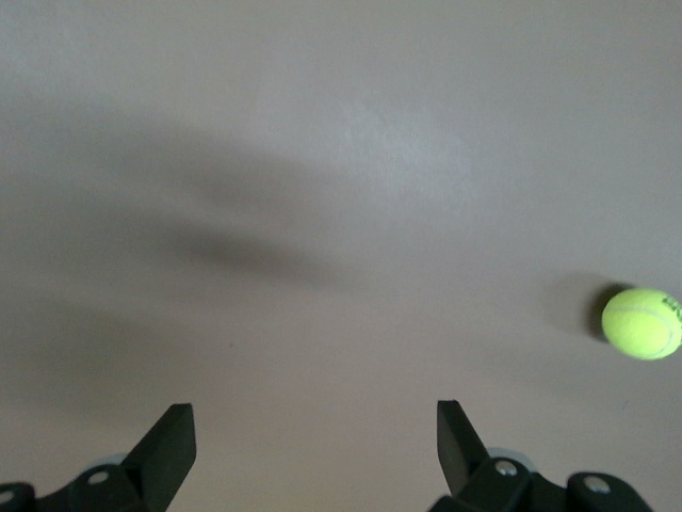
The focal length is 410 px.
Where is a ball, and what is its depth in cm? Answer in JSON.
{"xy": [639, 321], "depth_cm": 36.5}
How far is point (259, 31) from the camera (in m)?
0.337
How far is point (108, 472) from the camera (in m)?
0.105
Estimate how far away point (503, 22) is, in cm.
34.5
